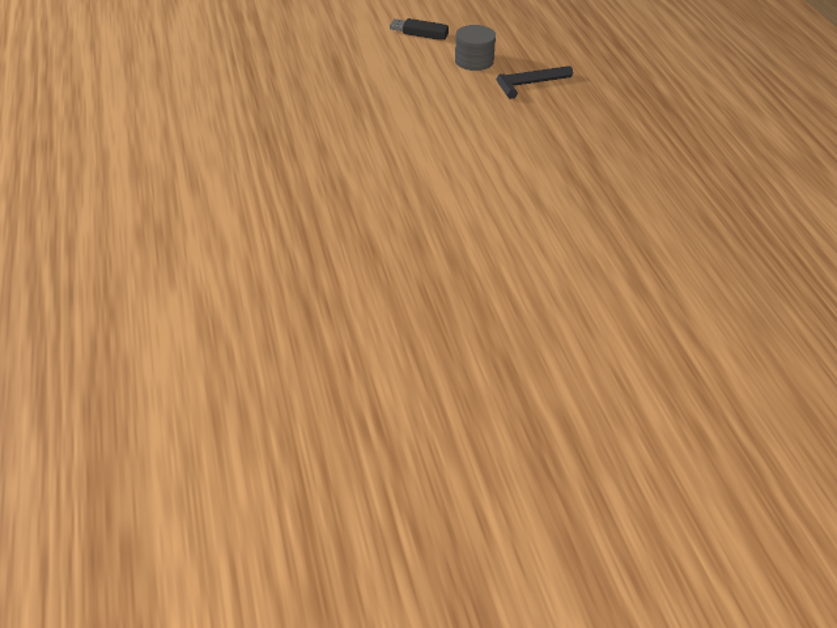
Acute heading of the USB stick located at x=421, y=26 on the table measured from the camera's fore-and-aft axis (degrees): 73
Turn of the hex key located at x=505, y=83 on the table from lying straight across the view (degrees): 17
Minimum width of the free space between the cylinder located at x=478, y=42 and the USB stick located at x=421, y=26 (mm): 24
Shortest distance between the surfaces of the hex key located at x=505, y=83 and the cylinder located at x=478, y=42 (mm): 23
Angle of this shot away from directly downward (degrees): 47
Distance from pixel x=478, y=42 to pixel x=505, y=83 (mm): 43
